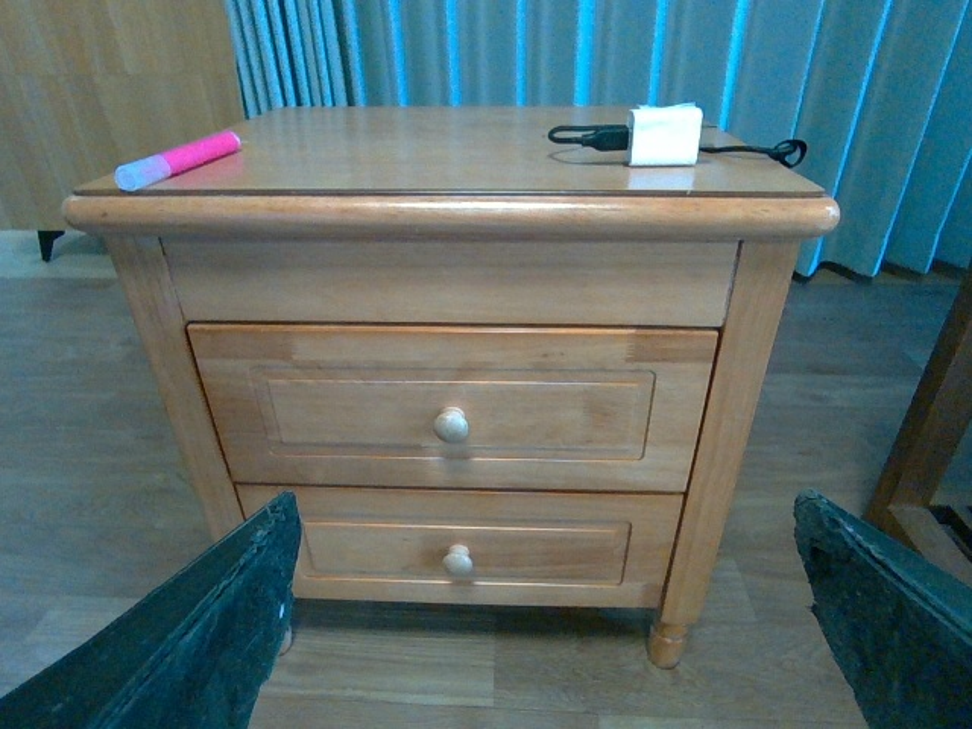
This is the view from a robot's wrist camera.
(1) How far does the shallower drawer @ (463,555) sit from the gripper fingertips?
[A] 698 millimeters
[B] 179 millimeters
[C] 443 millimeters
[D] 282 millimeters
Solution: C
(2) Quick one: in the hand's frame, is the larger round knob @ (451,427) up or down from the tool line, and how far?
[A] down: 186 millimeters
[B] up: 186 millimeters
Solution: A
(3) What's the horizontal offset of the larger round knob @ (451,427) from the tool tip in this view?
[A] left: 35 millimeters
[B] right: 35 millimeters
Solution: A
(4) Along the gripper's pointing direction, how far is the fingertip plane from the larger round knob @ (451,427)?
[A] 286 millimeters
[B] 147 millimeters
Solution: A
